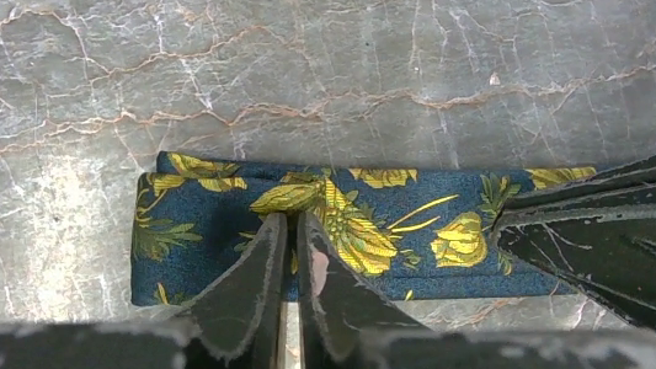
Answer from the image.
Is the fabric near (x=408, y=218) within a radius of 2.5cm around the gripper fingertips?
No.
